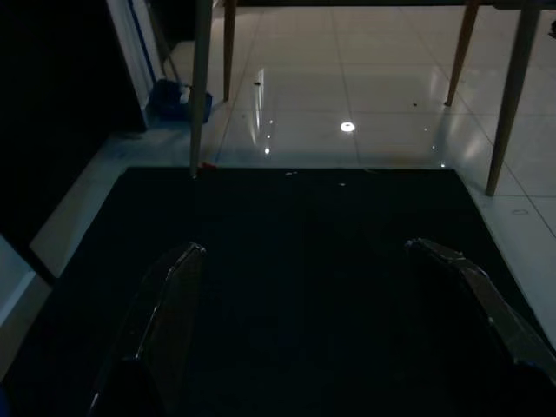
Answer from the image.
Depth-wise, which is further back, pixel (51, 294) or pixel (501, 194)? I'd go with pixel (501, 194).
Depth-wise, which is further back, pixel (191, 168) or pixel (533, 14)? I'd go with pixel (191, 168).
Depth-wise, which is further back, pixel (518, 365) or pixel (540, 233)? I'd go with pixel (540, 233).
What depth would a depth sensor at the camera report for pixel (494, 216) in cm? 118.5 centimetres or so.
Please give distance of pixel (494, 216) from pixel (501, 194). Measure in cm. Close to 13.1 centimetres.
